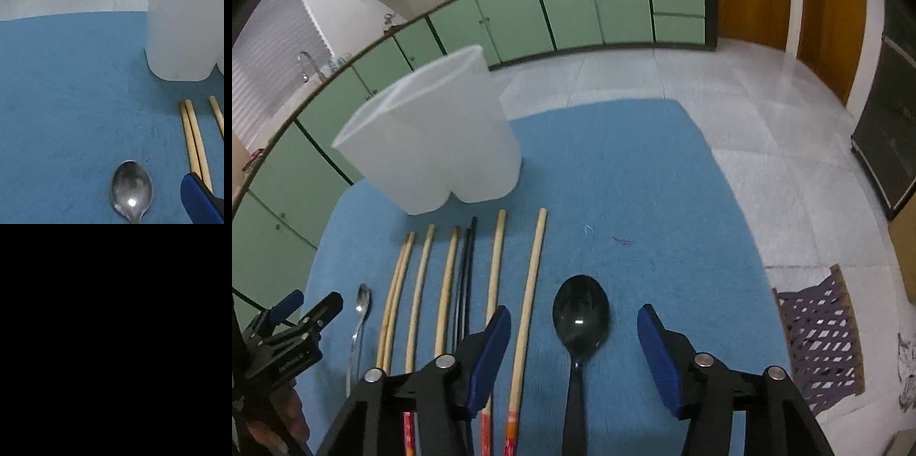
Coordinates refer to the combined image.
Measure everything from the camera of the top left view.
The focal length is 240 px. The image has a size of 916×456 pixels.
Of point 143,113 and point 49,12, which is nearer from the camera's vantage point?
point 143,113

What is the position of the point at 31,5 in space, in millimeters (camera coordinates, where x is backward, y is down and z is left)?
(-1278, -644, 469)

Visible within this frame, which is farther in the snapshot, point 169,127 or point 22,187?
point 169,127

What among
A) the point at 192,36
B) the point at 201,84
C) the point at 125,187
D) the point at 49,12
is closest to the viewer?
the point at 125,187

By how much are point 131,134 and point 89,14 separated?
180mm

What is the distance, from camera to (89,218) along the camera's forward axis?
147 mm

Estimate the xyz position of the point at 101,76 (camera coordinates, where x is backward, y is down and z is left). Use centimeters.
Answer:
(-22.1, -3.3, 1.0)

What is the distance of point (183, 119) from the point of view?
0.194 meters

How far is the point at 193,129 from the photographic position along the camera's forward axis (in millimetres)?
187

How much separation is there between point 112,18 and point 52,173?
0.203 meters

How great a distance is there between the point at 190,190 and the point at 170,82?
0.135m

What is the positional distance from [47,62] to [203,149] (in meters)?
0.168

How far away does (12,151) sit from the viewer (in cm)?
17.3

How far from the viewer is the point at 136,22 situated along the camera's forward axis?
27.6 cm

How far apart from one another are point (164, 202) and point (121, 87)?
108 mm

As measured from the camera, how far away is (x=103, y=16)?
0.283 metres

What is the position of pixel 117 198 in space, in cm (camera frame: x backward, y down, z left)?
(-14.6, 5.5, -0.4)

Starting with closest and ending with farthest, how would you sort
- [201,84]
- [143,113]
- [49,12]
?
[143,113] → [201,84] → [49,12]

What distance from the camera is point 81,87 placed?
0.700 feet

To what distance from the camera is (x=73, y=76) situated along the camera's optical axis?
0.221m

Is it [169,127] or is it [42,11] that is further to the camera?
[42,11]

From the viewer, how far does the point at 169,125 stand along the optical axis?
192 millimetres

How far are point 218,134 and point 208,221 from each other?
0.389ft
